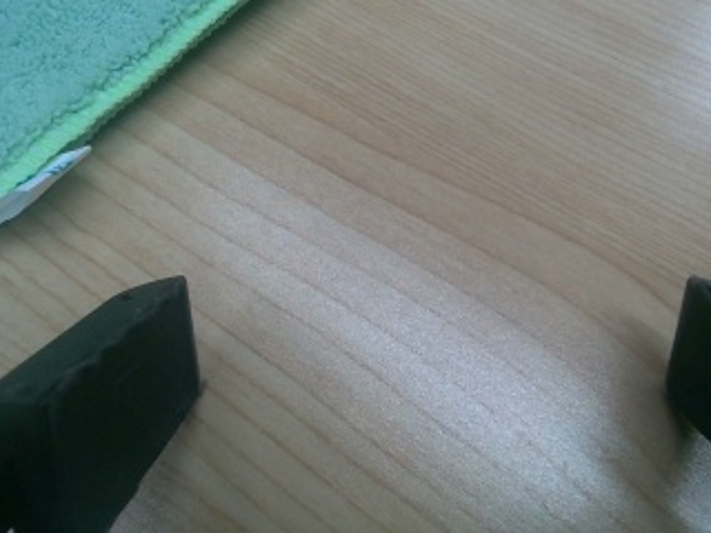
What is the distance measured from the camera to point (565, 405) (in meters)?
0.091

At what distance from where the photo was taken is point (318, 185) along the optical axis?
118mm

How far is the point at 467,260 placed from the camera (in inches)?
4.20

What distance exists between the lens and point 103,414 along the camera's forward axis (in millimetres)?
63

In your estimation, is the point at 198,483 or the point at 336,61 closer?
the point at 198,483

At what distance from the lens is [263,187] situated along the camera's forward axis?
0.389 feet

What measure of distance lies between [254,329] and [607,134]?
0.100 m

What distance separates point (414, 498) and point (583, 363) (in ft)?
0.141

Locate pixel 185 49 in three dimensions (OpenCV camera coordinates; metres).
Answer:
(-0.046, -0.058, 0.133)

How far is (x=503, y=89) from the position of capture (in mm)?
128

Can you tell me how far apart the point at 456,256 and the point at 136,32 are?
0.349ft

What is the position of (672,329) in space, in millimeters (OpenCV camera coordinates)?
(67, 13, 96)

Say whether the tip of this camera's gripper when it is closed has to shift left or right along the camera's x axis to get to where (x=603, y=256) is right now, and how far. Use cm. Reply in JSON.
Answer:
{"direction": "right", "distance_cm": 3.9}

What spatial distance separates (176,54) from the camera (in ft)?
0.431

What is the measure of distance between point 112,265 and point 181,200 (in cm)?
2.1

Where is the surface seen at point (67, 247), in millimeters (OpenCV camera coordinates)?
(-66, -4, 115)

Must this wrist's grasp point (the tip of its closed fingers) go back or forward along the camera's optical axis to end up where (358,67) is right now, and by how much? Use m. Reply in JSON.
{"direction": "forward", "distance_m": 0.024}

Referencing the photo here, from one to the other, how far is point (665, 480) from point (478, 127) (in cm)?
8.8

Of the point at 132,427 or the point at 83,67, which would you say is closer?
the point at 132,427

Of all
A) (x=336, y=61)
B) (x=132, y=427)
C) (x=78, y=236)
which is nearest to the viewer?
(x=132, y=427)

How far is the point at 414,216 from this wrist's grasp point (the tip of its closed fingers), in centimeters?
2.0

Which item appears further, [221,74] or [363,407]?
[221,74]

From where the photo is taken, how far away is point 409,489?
87mm

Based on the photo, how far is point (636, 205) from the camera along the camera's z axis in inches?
4.33

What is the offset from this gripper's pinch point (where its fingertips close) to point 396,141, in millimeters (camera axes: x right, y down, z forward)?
(-6, -41, 11)

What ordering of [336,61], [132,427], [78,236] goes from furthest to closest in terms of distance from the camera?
1. [336,61]
2. [78,236]
3. [132,427]

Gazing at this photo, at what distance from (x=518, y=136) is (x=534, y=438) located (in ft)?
0.242
